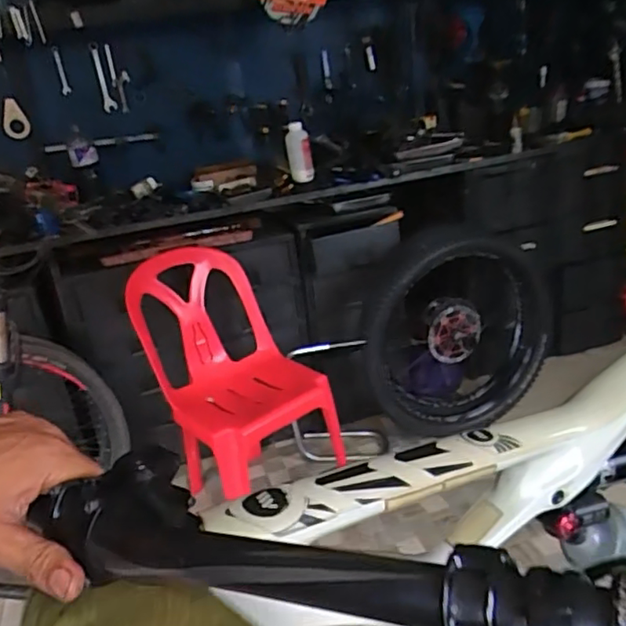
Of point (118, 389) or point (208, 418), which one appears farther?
point (118, 389)

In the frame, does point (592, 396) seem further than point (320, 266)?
No

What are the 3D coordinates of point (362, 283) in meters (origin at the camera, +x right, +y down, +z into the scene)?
(0.162, -0.097, 1.990)

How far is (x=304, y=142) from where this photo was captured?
1883 millimetres

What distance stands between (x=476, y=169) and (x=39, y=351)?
1.505m

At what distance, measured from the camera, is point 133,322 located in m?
1.844

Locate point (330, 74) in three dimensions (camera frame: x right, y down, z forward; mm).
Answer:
(62, -833, 2110)

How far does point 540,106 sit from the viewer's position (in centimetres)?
238.0

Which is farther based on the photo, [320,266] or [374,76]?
[374,76]

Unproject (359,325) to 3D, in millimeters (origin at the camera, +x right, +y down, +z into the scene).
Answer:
(154, 40, 1991)

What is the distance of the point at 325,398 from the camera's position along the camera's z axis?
1615 mm

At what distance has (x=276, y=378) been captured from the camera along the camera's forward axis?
5.766 ft

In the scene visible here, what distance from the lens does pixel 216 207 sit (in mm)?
1859

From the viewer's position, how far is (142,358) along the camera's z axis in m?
1.879

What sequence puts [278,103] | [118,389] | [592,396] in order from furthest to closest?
[278,103] → [118,389] → [592,396]

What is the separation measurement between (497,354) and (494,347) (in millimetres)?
32

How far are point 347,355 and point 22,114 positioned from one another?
4.182 feet

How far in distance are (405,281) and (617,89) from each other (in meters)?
1.300

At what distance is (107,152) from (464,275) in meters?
1.263

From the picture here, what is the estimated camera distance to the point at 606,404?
0.508 m

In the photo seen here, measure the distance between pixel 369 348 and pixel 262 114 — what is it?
907 millimetres

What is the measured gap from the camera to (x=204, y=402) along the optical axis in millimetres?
1733

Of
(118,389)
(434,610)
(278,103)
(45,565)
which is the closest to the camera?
(434,610)
